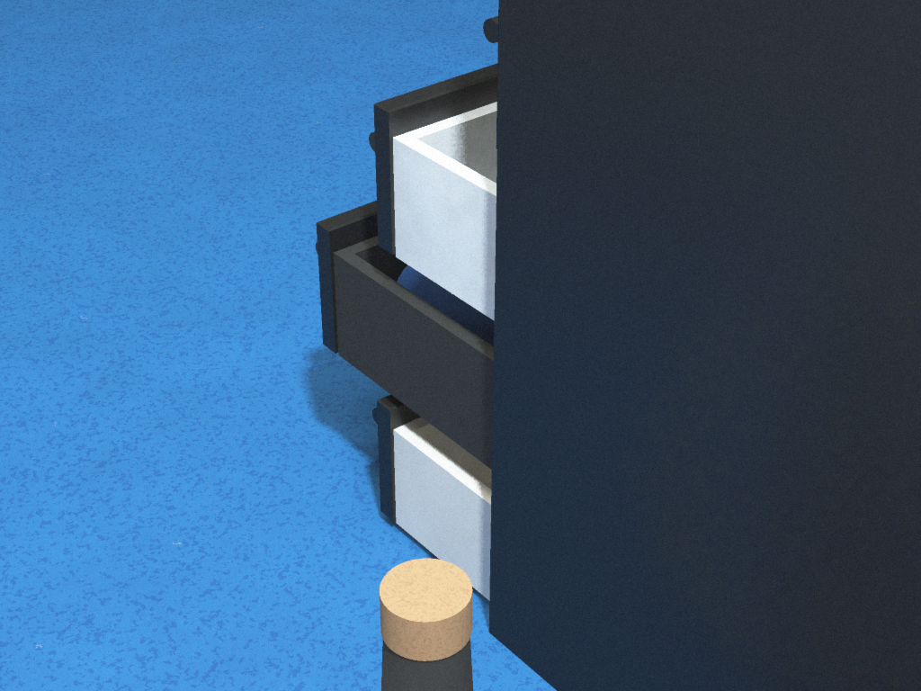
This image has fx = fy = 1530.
how far away is the spot at [606, 507] from the camera in this shot
In cm, please.
67.7
Tell me how far it is between the spot at [326, 192] and the spot at [887, 205]. In cm, please.
76.4
how far the spot at [606, 507] from the spot at [807, 484]
In cm, please.
12.7
How much distance separates the camera from the spot at [887, 205], in cm?
49.3
depth of the spot at [430, 516]
In cm, please.
83.2
Check whether the distance from the camera to the spot at [807, 484] exceeds 20 cm.
yes
